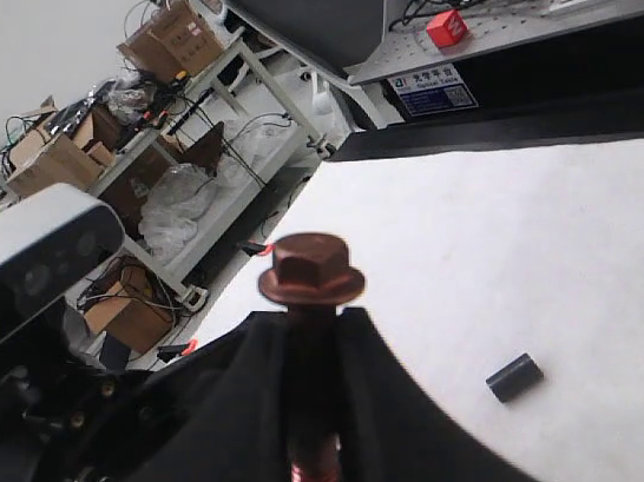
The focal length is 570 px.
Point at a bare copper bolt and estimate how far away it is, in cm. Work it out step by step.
Pixel: (310, 279)
Edges: (290, 459), (317, 233)
Size in the image = √((317 - 290)² + (459 - 233)²) = 228 px
Physical size ≈ 4.4 cm
Distance = focal length × physical size / size in the image = 570 × 4.4 / 228 = 11.0 cm
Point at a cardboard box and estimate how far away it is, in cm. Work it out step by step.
Pixel: (135, 323)
Edges: (107, 291), (161, 338)
Size in the image = √((161 - 107)² + (338 - 291)²) = 72 px
Physical size ≈ 32.0 cm
Distance = focal length × physical size / size in the image = 570 × 32.0 / 72 = 253.3 cm
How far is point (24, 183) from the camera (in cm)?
220.2
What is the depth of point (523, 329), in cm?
42.1
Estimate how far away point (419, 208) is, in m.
0.62
